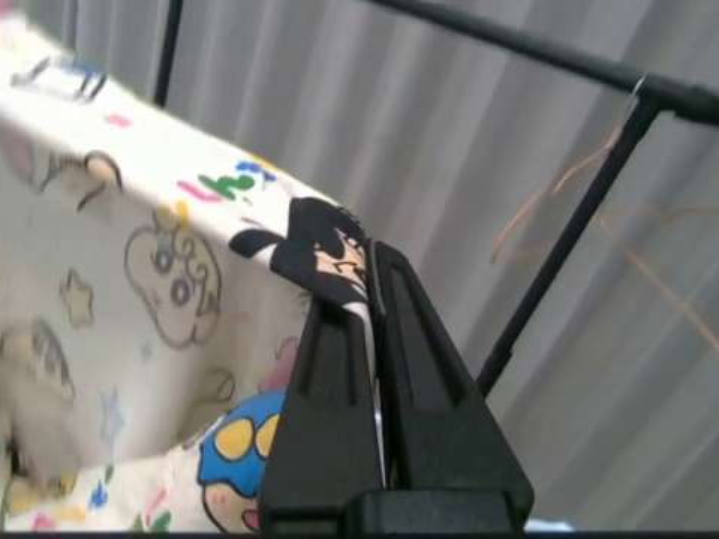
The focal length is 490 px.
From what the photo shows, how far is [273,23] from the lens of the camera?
1.351m

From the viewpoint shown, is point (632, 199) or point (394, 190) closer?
point (632, 199)

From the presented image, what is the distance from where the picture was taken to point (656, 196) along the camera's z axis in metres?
1.127

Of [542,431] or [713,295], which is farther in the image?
[542,431]

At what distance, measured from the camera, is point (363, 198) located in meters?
1.409

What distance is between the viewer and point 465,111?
1233 mm

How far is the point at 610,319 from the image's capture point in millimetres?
1231

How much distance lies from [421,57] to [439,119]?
0.158m

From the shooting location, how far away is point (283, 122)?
1441mm

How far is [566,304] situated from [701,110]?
733mm

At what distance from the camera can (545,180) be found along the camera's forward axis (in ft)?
3.956

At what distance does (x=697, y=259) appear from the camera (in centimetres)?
113.0

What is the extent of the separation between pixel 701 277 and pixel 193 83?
149.1 cm

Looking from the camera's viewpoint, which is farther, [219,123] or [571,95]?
[219,123]

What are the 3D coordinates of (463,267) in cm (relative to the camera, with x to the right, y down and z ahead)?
(28.1, -0.6, 135.2)

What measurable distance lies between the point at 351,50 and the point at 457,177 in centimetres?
44.6

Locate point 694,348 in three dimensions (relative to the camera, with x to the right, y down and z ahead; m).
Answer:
(0.783, 0.185, 1.186)

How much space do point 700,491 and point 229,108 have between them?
1.672 meters

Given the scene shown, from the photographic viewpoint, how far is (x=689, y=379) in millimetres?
1211

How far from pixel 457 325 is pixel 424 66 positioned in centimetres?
69.8

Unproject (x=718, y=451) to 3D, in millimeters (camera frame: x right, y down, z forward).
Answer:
(868, 442, 1228)
